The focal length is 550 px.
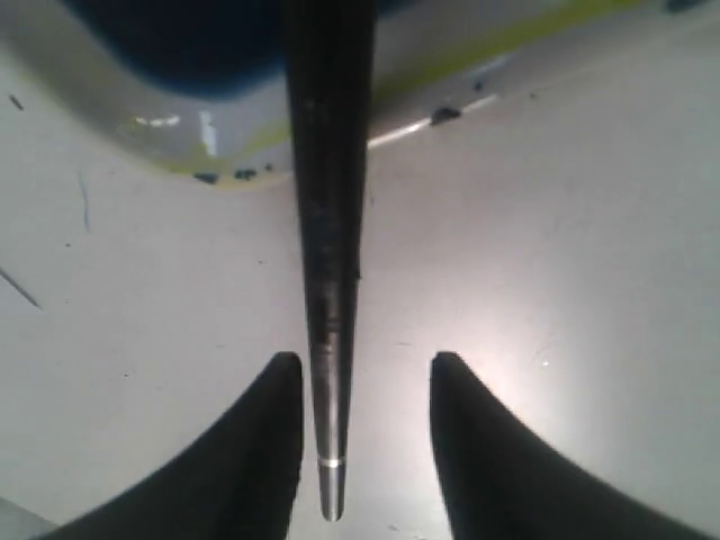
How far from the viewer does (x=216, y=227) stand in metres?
0.14

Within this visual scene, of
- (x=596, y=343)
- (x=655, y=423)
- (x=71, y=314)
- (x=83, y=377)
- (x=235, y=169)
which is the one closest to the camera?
(x=235, y=169)

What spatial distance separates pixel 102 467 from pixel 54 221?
0.27 metres

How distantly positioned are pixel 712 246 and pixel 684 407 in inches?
2.71

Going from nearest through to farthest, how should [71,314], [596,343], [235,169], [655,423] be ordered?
[235,169] → [596,343] → [655,423] → [71,314]

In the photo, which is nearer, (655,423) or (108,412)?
(655,423)

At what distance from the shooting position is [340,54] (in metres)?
0.08

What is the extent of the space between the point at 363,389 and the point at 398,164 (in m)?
0.11

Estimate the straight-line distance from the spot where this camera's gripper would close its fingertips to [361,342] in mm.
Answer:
50

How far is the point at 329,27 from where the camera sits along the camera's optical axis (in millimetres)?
75

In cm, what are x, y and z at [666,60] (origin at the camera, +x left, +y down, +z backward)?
(-4.7, -2.8, -8.5)

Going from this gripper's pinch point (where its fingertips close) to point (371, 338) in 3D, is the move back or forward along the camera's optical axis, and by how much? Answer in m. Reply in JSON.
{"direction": "forward", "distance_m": 0.047}

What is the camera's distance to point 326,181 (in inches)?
3.92

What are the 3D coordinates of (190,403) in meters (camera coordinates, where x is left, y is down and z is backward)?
(0.072, 0.068, -0.239)

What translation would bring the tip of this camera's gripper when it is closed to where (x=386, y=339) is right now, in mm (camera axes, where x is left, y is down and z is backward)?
(-7, -4, -45)

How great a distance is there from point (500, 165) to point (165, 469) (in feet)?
0.25

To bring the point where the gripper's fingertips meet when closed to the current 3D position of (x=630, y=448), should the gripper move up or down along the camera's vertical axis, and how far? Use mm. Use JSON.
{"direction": "down", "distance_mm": 35}

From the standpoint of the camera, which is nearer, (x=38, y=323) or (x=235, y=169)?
(x=235, y=169)

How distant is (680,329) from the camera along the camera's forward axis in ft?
0.43

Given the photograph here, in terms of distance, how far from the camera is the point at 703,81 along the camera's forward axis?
0.283 ft

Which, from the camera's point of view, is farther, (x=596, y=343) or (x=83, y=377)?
(x=83, y=377)

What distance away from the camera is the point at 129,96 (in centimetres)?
10.2

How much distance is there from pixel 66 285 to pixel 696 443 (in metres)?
0.20

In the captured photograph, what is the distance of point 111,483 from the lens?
396 mm

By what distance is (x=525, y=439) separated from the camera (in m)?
0.08

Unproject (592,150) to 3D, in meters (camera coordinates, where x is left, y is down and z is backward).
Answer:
(-0.042, -0.017, -0.100)

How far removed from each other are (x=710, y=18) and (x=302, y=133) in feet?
0.20
